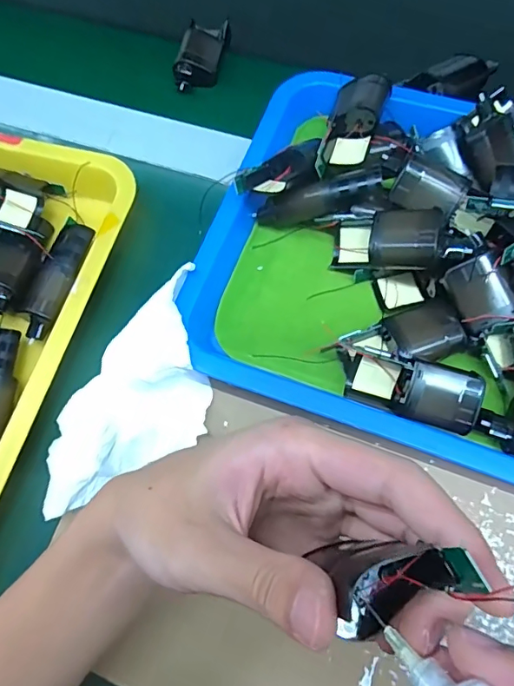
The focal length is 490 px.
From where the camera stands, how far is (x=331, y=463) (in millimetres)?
164

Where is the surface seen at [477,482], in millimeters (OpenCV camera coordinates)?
(135, 85, 298)

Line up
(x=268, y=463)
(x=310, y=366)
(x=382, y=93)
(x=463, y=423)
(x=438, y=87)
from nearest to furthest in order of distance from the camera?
(x=268, y=463) → (x=463, y=423) → (x=310, y=366) → (x=382, y=93) → (x=438, y=87)

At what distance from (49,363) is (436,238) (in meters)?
0.258

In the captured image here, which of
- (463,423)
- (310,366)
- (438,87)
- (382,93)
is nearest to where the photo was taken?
(463,423)

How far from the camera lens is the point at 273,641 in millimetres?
273

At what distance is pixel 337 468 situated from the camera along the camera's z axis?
163mm

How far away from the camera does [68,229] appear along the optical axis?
1.190 ft

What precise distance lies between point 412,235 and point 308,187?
8.0 cm

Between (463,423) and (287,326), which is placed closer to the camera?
(463,423)

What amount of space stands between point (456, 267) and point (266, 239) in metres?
0.135

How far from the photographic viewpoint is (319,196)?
0.332 meters

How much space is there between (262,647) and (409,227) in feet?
0.860

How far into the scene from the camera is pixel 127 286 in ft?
1.244

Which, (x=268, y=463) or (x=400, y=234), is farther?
(x=400, y=234)

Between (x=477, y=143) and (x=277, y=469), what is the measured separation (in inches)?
10.28

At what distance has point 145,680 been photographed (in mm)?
269

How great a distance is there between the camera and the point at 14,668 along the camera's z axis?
0.222 metres

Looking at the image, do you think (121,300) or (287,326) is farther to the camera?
(121,300)

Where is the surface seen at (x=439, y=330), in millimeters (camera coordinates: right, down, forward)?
(114, -8, 305)

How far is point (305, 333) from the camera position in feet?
1.096

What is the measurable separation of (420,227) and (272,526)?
20.6 centimetres

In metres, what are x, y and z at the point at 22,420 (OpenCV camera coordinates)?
(-0.147, 0.049, 0.305)
